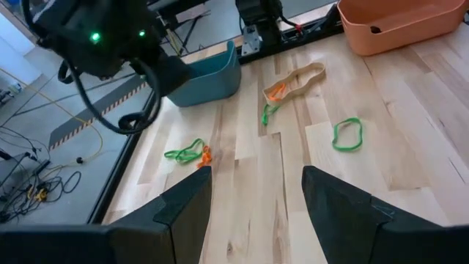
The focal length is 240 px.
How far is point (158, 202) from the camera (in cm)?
7.1
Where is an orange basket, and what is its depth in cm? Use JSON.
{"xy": [386, 24], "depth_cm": 51.6}
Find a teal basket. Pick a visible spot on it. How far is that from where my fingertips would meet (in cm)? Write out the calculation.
Where the fingertips would meet: at (258, 175), depth ≈ 11.0 cm
Teal basket: at (212, 85), depth ≈ 53.6 cm
Ahead = object depth − fingertip depth = 53.6 − 11.0 = 42.6 cm
Right of the fingertips ≈ -6.4 cm
Down from the fingertips ≈ -12.9 cm
Straight-line distance = √(ahead² + right² + down²) = √(42.6² + (-6.4)² + (-12.9)²) = 45.0 cm
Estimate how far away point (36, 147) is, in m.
2.933
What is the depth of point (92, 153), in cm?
234.6
